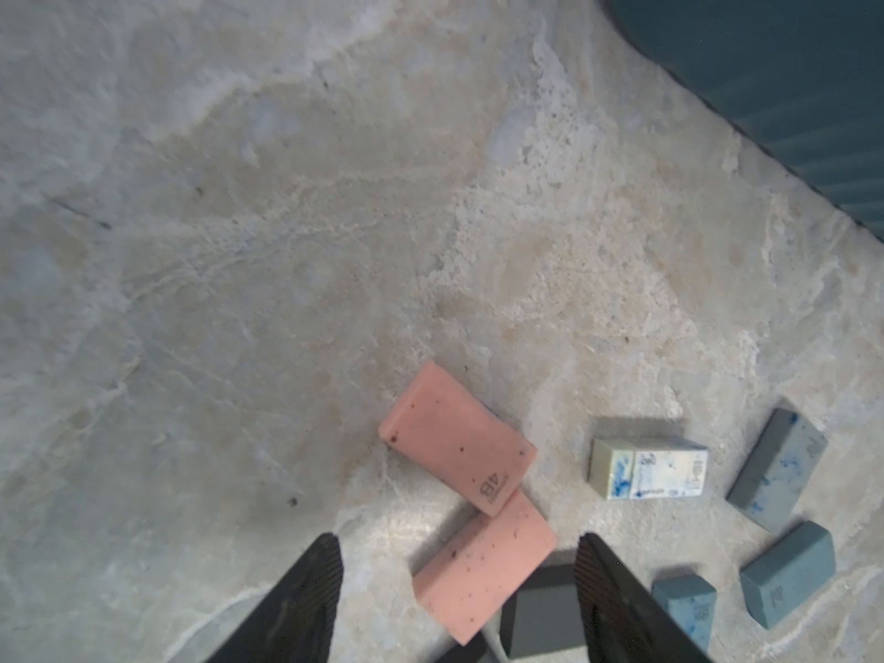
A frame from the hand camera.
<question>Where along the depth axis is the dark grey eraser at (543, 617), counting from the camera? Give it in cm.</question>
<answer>roughly 12.6 centimetres</answer>
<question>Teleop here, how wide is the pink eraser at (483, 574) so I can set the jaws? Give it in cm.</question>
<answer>roughly 2.6 centimetres</answer>
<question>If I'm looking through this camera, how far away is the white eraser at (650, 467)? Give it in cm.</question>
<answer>roughly 12.8 centimetres</answer>
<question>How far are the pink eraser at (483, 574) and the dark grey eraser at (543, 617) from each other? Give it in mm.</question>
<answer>roughly 30 millimetres</answer>
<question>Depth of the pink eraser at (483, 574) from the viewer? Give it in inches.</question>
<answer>roughly 4.6 inches</answer>
